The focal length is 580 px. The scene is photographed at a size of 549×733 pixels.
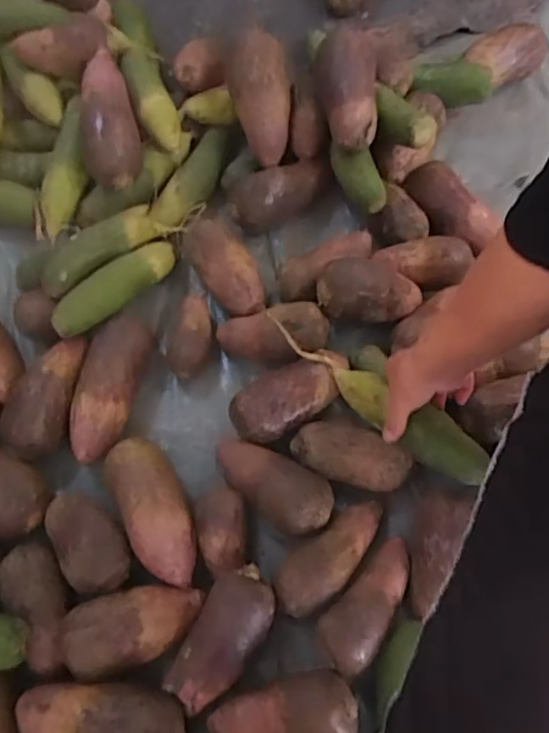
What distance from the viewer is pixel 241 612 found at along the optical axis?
21.49 inches

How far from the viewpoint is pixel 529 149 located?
0.93 meters

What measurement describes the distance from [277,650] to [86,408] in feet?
1.13

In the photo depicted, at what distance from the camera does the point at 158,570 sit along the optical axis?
0.59m

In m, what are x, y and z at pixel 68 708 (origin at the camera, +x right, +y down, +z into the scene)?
(-0.193, 0.320, 0.523)

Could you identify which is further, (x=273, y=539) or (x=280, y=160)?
(x=280, y=160)

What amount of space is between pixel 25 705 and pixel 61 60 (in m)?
0.79

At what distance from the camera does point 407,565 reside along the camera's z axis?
0.60 metres

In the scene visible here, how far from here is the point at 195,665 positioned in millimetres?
540

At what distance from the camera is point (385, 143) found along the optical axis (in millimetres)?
805

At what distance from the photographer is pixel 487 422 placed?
2.115 ft

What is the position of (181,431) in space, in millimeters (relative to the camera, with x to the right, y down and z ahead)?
(-115, 82, 719)

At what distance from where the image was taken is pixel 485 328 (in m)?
0.43

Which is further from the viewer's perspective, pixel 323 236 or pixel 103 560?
pixel 323 236

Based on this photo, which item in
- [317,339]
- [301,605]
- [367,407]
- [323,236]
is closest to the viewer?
[301,605]

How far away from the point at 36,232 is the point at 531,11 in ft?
2.93

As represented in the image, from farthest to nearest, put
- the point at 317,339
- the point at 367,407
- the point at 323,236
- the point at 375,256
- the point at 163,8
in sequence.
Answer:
1. the point at 163,8
2. the point at 323,236
3. the point at 375,256
4. the point at 317,339
5. the point at 367,407

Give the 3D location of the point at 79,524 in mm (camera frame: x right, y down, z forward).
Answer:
(-209, 169, 613)

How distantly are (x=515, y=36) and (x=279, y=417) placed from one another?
2.291 ft

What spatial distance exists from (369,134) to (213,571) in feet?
1.83

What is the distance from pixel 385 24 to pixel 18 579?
1.03 meters

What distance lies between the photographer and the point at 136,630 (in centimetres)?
55.0

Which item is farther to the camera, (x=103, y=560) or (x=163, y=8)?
(x=163, y=8)
